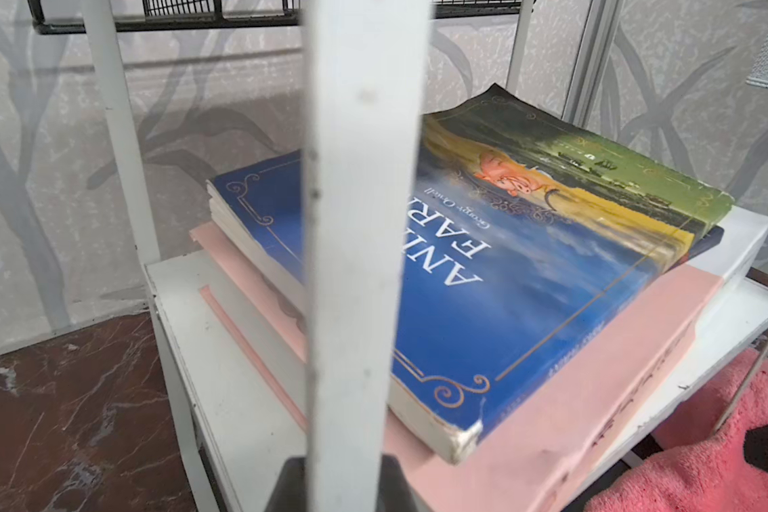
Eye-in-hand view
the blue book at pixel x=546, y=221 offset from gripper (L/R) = right: 3.6 inches
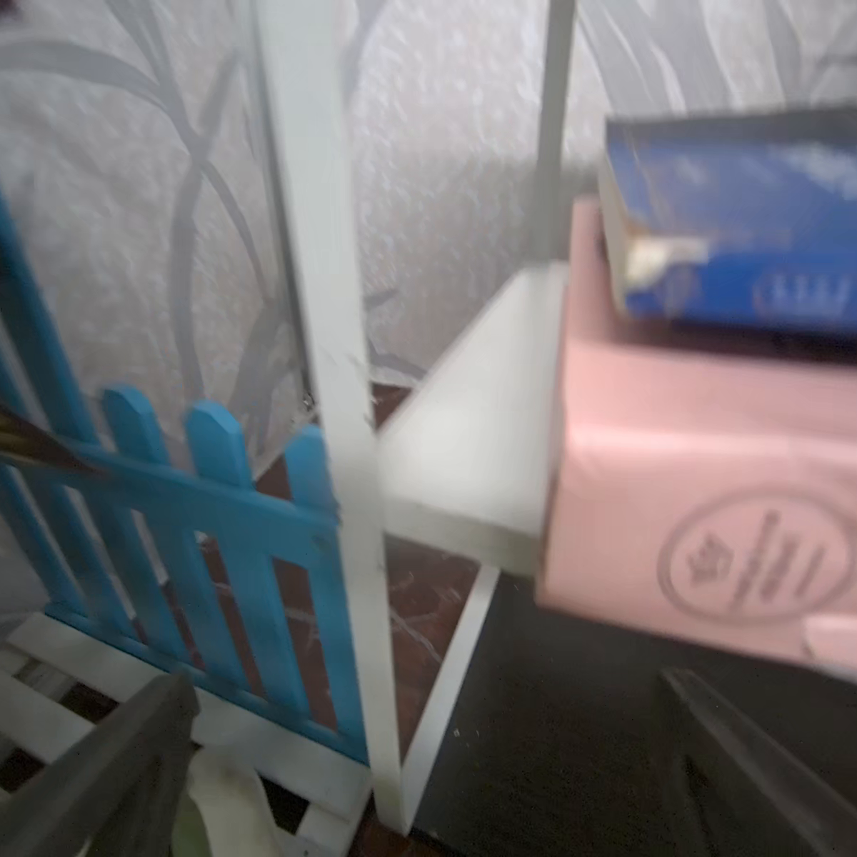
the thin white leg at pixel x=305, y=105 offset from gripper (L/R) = left: 0.7 inches
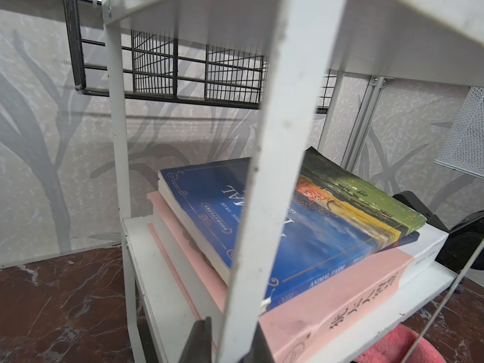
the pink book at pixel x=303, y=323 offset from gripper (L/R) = right: 1.7 inches
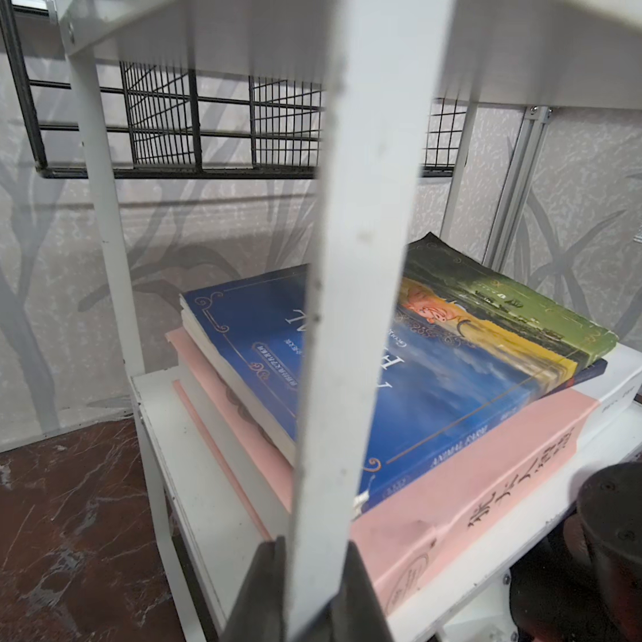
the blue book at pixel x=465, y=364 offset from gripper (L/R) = right: 3.1 inches
